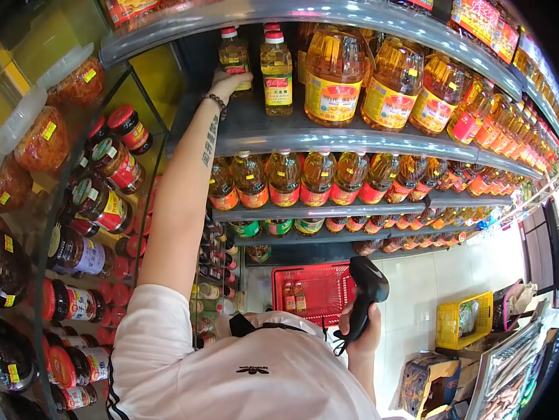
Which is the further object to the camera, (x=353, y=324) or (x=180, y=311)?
(x=353, y=324)

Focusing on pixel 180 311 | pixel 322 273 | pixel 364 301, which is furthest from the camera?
pixel 322 273

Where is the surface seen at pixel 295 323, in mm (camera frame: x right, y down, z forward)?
(52, 317, 543)

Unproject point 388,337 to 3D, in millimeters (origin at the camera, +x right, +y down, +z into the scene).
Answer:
(977, 1072, 1439)

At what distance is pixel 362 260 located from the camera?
1.221 ft

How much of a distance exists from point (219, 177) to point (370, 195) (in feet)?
1.763

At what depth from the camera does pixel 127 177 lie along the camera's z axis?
323 mm

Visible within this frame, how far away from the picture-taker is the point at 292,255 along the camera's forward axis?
5.543 feet

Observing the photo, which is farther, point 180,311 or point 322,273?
point 322,273

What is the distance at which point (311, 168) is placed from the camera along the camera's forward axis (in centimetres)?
61.1

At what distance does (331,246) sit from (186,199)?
4.913 ft

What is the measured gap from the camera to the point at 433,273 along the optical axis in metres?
1.611

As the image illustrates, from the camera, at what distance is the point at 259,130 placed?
50.0cm

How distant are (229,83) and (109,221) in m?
0.370

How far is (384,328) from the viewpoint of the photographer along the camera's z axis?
57.30 inches

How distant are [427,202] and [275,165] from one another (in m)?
0.688

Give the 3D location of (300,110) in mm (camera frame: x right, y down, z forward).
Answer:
(53, -231, 461)

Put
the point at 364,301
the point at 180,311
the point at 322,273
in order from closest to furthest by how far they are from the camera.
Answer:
the point at 180,311 < the point at 364,301 < the point at 322,273

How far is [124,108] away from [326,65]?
399 mm

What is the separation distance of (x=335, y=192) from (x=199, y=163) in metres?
0.543

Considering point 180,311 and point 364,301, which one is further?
point 364,301

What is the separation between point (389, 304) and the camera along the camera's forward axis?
1520mm

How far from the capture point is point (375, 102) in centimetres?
38.3
